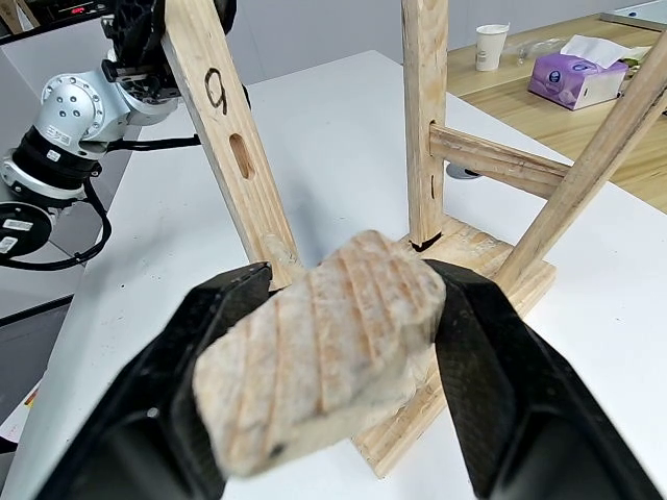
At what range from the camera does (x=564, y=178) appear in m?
0.18

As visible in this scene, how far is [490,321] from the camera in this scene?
6.2 centimetres

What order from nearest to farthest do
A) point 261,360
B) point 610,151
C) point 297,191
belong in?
1. point 261,360
2. point 610,151
3. point 297,191

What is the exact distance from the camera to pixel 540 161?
197 millimetres

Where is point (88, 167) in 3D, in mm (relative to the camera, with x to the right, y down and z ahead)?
(-241, -91, 303)

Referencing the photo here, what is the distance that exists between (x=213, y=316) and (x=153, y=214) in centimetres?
54.3

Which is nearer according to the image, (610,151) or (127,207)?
(610,151)

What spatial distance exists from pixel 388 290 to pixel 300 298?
20mm

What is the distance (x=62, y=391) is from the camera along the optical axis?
12.55 inches

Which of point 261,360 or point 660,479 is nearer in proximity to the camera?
point 261,360

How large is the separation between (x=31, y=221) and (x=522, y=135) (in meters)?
0.62

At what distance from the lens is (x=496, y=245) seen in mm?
325

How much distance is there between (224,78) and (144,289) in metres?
0.31

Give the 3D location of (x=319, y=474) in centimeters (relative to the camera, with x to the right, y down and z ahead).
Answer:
(-1.5, 15.4, 23.0)

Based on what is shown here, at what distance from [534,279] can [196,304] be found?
0.29 m

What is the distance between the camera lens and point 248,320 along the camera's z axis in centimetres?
6.6

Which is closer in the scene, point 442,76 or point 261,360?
point 261,360

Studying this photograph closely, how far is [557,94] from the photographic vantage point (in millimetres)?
571

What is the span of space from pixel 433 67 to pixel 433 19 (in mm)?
28

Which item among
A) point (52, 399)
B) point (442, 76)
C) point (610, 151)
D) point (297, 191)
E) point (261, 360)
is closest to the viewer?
point (261, 360)

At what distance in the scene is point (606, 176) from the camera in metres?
0.16

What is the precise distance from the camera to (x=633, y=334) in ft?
0.85

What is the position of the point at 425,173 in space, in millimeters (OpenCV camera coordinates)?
(75, -77, 275)
